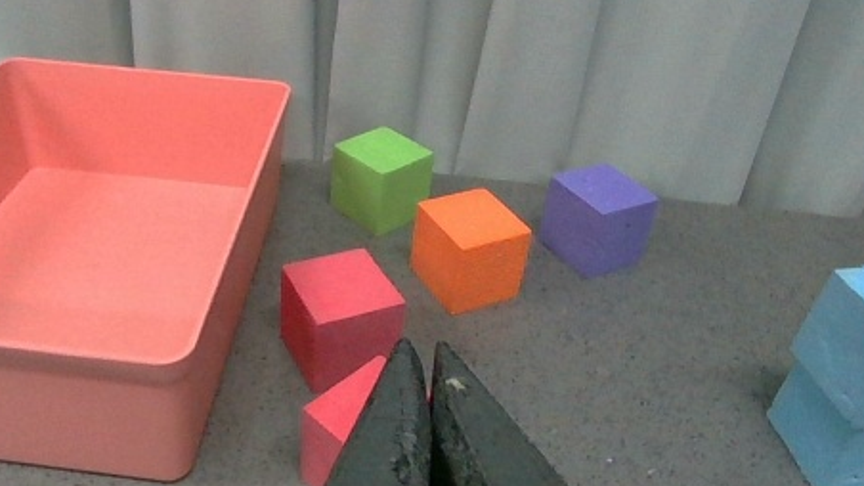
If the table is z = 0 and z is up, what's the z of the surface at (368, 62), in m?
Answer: 0.103
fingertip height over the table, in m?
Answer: 0.278
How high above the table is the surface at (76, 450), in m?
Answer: 0.024
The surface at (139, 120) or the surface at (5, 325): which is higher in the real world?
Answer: surface at (139, 120)
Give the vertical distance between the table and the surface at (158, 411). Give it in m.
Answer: 0.066
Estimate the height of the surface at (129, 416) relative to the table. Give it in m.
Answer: 0.060
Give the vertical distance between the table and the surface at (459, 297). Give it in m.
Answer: 0.018
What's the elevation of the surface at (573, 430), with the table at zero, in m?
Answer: 0.000
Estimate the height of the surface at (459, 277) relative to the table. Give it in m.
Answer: 0.036
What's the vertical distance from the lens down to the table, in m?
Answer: 0.349
